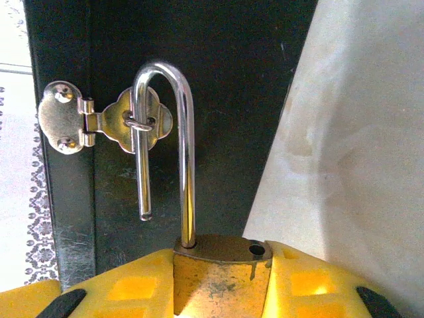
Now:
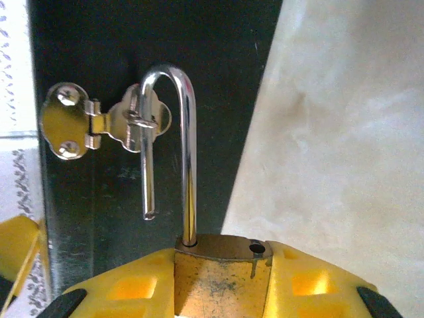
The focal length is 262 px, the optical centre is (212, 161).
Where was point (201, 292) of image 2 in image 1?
moved
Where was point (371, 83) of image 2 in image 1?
out of view
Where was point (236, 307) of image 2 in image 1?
moved
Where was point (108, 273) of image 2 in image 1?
on the gripper
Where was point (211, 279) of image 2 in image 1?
moved
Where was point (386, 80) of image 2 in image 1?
out of view
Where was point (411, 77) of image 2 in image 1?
out of view
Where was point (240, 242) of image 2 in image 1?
on the gripper
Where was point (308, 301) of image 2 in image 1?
on the gripper
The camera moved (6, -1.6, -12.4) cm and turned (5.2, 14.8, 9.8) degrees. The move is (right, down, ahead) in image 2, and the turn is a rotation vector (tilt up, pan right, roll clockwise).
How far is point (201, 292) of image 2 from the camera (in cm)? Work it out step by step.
In image 1: it moved, so can't triangulate
Depth ≈ 7.9 cm
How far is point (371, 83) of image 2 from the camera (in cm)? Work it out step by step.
In image 1: out of view, so can't triangulate
Depth ≈ 8.2 cm
